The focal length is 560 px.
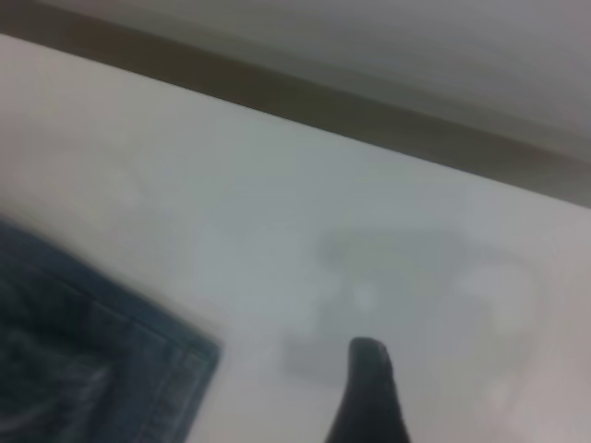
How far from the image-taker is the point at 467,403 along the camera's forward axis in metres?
0.414

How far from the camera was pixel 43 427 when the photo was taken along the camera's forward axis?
14.81 inches

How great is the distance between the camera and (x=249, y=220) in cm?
42.4

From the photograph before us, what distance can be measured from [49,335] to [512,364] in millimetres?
333

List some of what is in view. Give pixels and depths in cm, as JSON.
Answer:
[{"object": "pants", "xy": [112, 370], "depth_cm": 39.1}]

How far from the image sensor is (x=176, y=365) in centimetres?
40.5

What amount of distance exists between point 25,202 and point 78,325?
10.0cm

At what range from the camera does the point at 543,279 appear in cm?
42.8

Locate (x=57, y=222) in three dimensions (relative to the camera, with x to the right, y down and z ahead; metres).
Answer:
(-0.171, -0.002, 0.417)

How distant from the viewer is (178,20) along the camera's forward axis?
0.443 meters

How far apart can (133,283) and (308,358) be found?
14.0cm

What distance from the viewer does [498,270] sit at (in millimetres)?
427

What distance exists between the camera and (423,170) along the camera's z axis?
43.6 centimetres

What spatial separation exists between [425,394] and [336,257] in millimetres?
118

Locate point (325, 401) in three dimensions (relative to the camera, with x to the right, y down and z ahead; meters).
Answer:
(0.025, 0.127, 0.409)
